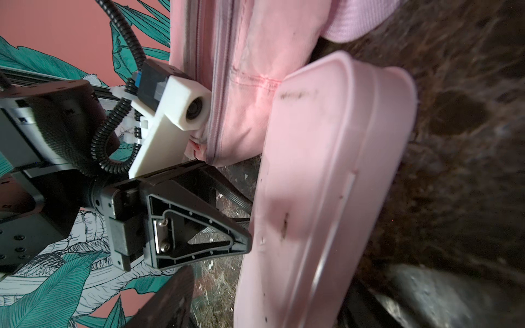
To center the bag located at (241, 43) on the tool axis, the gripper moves 1.0 centimetres left and 10.1 centimetres up.
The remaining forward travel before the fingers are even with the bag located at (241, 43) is 6.7 centimetres.
